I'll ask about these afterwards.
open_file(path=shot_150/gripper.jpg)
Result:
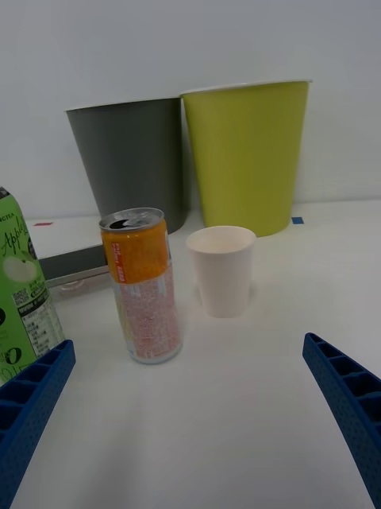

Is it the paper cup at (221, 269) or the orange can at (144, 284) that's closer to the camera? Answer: the orange can
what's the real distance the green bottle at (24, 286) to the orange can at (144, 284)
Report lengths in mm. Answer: roughly 90 mm
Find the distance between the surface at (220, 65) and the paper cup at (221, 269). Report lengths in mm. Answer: roughly 448 mm
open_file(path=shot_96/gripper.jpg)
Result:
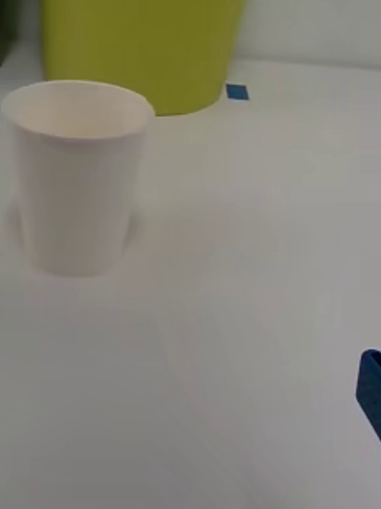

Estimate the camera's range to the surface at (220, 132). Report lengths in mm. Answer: roughly 506 mm
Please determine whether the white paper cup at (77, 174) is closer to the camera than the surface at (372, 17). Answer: yep
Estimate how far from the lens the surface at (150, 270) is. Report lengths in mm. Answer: roughly 346 mm
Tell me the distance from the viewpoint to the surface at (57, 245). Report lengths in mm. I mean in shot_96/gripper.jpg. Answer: roughly 316 mm
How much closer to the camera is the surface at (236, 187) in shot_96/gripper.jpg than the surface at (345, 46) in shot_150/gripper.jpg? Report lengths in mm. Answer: 87 mm
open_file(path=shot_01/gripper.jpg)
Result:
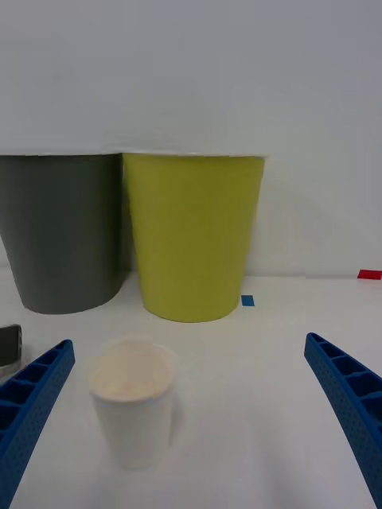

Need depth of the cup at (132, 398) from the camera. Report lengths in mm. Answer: roughly 201 mm
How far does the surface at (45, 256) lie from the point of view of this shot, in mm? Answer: roughly 422 mm
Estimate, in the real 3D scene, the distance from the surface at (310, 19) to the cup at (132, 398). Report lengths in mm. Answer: roughly 540 mm
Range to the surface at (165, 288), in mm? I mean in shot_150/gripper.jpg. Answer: roughly 261 mm
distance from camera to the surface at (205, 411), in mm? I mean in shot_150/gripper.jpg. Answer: roughly 236 mm
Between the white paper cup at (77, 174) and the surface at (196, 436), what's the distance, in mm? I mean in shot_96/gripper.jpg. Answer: roughly 119 mm
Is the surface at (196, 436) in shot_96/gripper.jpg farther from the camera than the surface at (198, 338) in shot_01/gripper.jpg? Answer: nope
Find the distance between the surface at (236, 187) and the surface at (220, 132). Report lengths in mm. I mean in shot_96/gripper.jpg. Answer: roughly 87 mm
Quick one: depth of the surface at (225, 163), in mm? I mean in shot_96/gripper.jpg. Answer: roughly 462 mm
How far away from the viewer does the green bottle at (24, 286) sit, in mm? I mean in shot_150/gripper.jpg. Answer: roughly 235 mm
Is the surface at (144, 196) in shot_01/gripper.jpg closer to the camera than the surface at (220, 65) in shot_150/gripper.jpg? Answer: yep
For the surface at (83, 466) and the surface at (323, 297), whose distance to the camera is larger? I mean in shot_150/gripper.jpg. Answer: the surface at (323, 297)
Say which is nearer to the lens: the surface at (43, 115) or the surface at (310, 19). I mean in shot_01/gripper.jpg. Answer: the surface at (310, 19)
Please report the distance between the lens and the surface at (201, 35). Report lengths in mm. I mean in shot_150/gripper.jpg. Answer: roughly 549 mm
